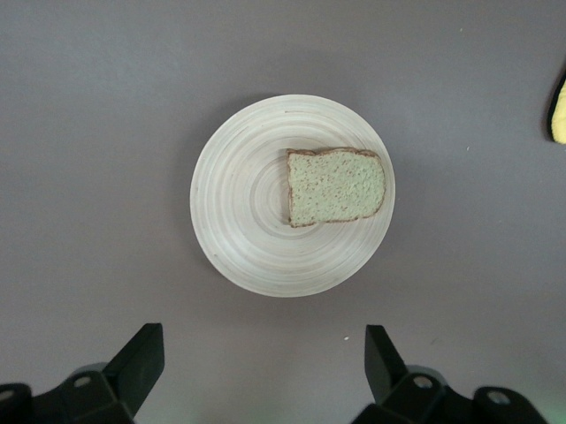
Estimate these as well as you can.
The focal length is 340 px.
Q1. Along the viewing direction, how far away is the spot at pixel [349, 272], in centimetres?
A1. 54.4cm.

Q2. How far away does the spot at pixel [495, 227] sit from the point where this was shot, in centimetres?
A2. 62.1cm.

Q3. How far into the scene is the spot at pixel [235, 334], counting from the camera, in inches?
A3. 23.3in.

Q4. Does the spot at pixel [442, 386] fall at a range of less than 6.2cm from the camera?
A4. No.

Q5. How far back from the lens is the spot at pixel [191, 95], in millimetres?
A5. 466mm.

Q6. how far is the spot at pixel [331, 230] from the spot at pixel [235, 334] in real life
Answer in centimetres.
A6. 24.6cm.

